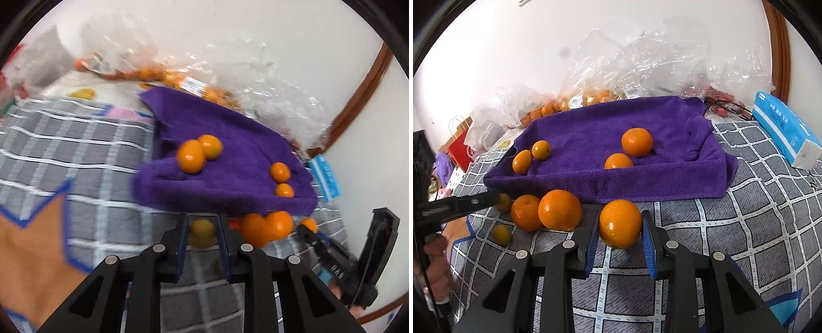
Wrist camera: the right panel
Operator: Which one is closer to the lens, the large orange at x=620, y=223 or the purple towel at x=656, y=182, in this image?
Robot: large orange
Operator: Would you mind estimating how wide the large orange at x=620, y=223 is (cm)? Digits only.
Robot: 2.9
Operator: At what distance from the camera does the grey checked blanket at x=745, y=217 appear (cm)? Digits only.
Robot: 11.2
